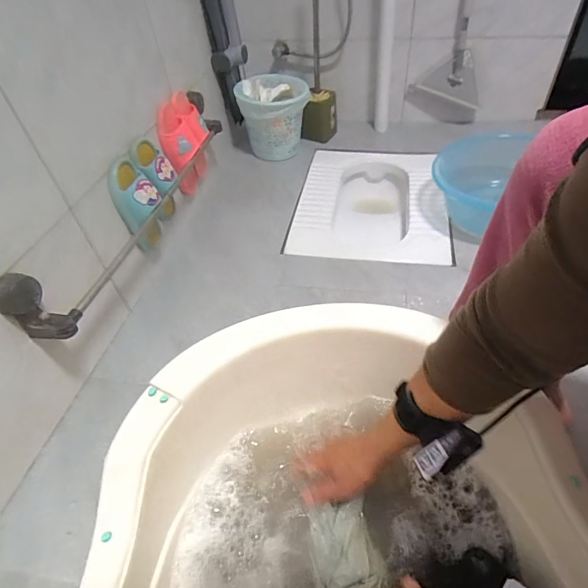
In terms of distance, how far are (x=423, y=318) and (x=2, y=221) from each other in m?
0.62

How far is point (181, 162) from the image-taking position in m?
0.99

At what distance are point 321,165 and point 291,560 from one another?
113.7 centimetres

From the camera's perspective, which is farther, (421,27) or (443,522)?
(421,27)

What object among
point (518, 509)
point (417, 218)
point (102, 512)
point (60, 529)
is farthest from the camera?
point (417, 218)

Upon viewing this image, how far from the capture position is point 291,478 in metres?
0.56

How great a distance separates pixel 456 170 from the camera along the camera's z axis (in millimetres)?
1099

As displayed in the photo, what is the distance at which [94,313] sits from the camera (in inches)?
33.27

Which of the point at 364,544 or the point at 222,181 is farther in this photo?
the point at 222,181

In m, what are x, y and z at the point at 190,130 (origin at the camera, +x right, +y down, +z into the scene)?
(-0.263, -0.421, 1.029)

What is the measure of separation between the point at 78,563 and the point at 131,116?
106.4cm

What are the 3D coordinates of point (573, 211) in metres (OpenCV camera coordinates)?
(0.183, -0.054, 0.247)

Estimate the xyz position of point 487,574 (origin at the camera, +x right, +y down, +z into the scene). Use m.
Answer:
(0.208, 0.301, 0.416)

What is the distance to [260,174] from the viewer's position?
51.43 inches

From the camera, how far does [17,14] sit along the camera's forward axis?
649mm

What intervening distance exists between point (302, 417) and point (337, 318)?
0.17 meters

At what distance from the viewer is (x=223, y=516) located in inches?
20.77

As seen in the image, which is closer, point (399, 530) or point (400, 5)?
point (399, 530)

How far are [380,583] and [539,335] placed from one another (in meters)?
0.36

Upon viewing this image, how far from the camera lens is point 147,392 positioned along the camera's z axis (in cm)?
51.1

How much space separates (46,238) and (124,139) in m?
0.66

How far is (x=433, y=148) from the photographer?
56.07 inches

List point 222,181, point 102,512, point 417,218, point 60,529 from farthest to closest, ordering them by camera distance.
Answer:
point 222,181
point 417,218
point 60,529
point 102,512
